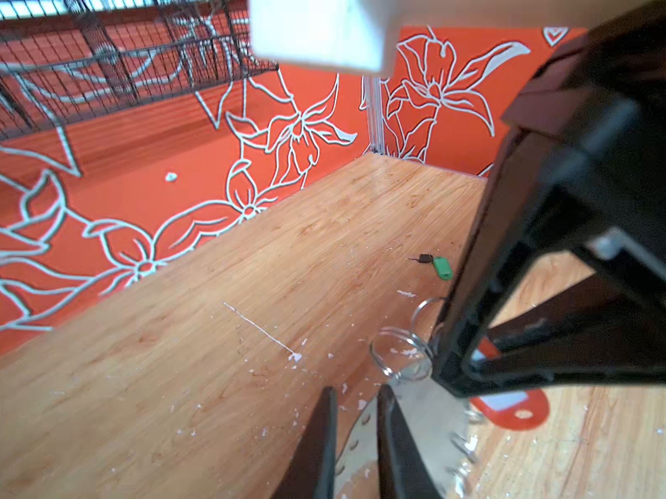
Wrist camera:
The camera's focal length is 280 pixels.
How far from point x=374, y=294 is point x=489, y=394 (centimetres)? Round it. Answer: 34 centimetres
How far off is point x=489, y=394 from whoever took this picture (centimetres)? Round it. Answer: 9 centimetres
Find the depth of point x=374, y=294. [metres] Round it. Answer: 0.43 metres
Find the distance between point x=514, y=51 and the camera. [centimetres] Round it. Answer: 55 centimetres
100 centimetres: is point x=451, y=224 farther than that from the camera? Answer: Nope
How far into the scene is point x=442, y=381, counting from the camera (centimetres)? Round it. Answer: 10 centimetres
